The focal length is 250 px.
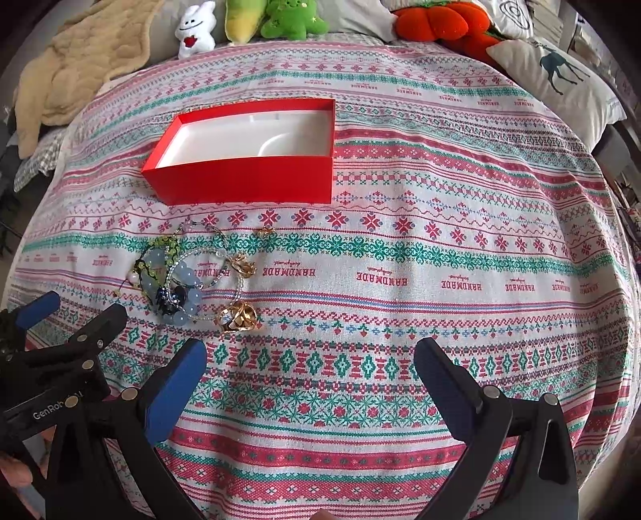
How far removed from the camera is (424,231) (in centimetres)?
19.2

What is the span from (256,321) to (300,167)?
0.392 ft

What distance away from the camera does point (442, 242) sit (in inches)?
7.56

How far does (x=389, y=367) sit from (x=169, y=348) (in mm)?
162

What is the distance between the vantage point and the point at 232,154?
0.202 m

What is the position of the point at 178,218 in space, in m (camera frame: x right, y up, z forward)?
(-0.135, 0.052, 0.217)

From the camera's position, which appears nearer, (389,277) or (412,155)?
(389,277)

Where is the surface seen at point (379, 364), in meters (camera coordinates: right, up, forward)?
(0.045, -0.064, 0.155)

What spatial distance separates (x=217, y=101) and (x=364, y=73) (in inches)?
9.14

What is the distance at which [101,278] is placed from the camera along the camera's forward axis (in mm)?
185

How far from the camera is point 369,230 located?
195 millimetres

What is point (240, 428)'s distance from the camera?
0.129 m

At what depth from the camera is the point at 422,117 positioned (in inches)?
10.57

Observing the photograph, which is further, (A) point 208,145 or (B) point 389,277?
(A) point 208,145

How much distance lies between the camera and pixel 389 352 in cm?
16.2

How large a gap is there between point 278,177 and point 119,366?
20.7 centimetres

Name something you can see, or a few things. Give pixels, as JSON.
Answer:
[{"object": "gold knot-shaped ring", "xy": [239, 316]}]
